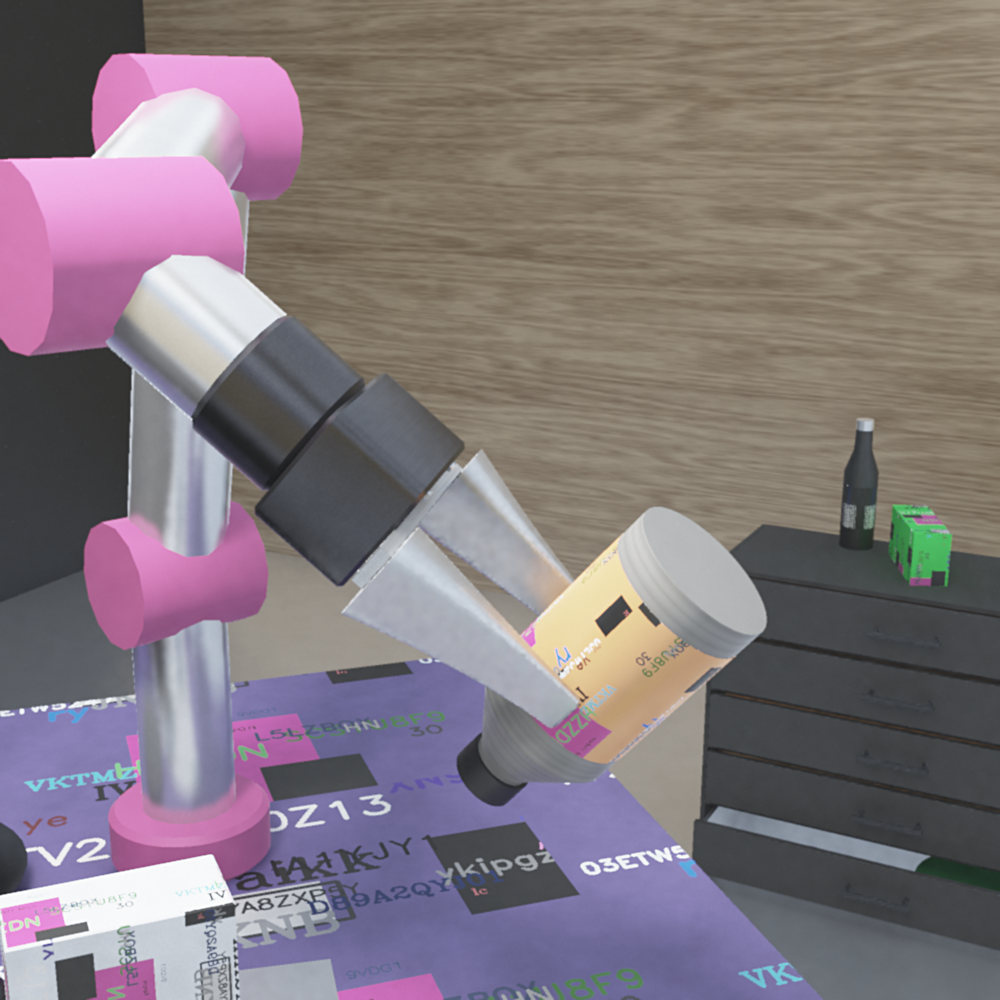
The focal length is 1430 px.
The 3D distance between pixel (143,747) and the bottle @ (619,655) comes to 41.9 cm.
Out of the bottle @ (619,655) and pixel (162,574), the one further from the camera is pixel (162,574).
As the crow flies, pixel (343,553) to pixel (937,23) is 294.1 cm.
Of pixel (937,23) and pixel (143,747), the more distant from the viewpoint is pixel (937,23).
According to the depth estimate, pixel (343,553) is 56.1 cm from the camera.
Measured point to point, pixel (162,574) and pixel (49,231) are 31.8 cm apart.
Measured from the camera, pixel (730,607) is 55.2 cm away.
